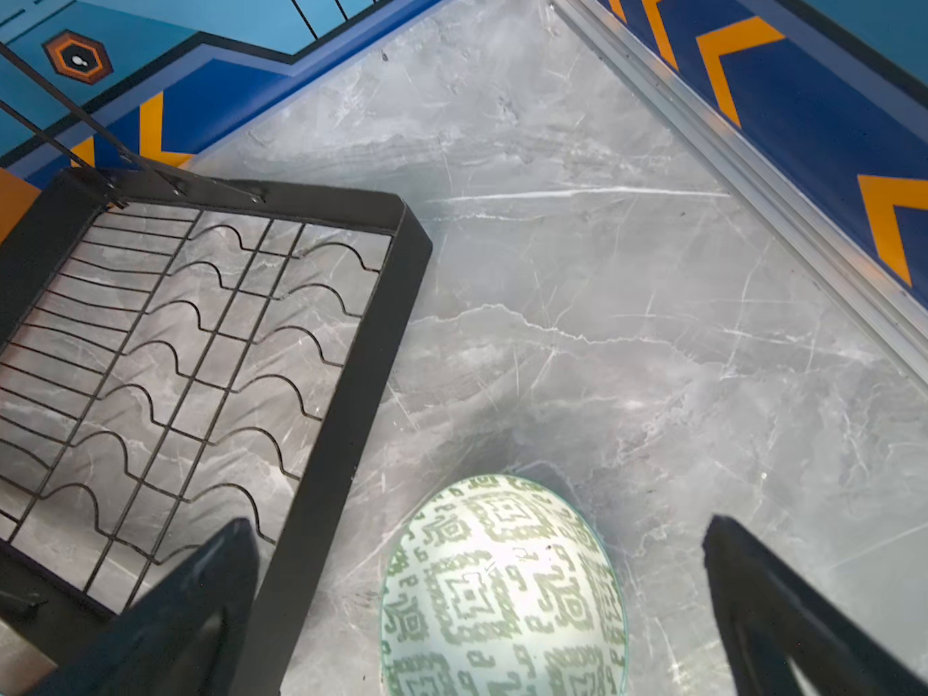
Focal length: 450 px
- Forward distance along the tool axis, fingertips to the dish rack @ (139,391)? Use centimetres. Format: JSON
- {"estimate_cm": 23.7}
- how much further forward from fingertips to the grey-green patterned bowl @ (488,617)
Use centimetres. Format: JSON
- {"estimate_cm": 7.3}
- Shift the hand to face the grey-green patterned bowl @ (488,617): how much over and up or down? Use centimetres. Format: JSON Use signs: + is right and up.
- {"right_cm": 0.2, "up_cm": -15.6}
